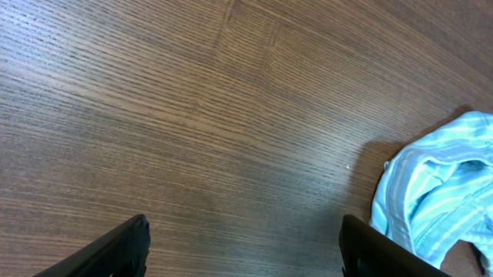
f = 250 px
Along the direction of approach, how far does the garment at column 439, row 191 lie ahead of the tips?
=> About 4.8 in
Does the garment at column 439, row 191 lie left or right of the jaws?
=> Right
